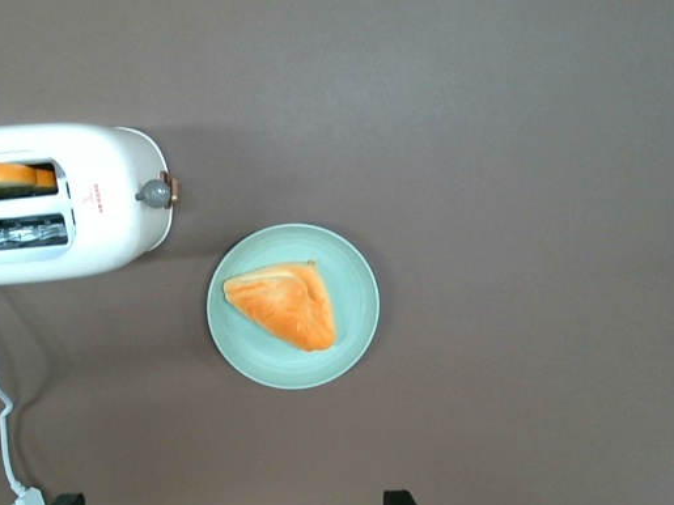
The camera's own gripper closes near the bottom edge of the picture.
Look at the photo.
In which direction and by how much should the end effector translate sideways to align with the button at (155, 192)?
Just about 9.0 cm to the left.
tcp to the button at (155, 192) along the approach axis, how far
28.6 cm or so.
